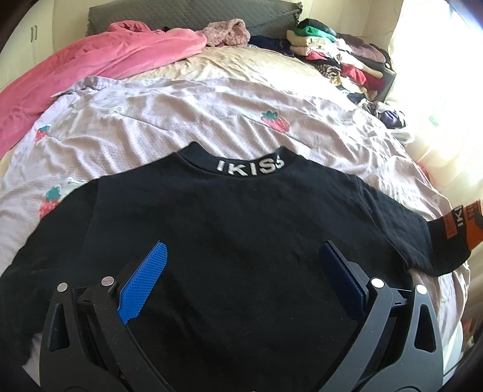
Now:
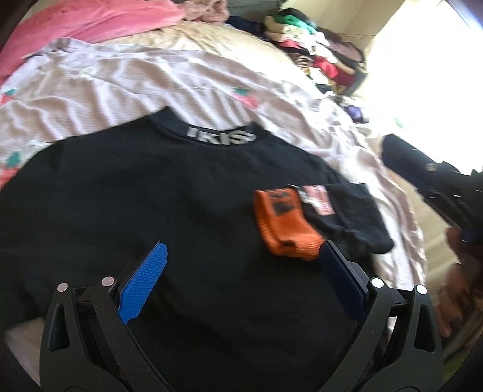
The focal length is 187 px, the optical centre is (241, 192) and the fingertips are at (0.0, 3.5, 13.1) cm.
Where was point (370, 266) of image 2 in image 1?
[407, 282]
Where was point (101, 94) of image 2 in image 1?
[131, 132]
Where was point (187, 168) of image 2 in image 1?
[215, 202]
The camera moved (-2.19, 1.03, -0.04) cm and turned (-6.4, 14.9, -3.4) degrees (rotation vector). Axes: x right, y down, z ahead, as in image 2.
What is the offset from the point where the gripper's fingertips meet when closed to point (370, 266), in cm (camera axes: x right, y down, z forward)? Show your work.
In image 1: (407, 282)
Lens distortion: too large to triangulate
Estimated depth ≈ 21.3 cm
Right of the camera ≈ 19.5 cm
Down from the camera ≈ 11.2 cm
Offset = (right, down, depth) − fingertips = (19.5, 11.2, 21.3) − (0.0, 3.5, 13.1) = (19.5, 7.7, 8.2) cm
Is that point where the fingertips would close? no
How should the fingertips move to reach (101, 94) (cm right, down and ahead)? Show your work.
In image 1: (131, 132)
Lens distortion: too large to triangulate
Estimated depth ≈ 18.0 cm
Right of the camera ≈ -19.8 cm
Down from the camera ≈ -13.9 cm
Offset = (right, down, depth) − fingertips = (-19.8, -13.9, 18.0) − (0.0, 3.5, 13.1) = (-19.8, -17.4, 4.9) cm
Is that point where the fingertips would close? no
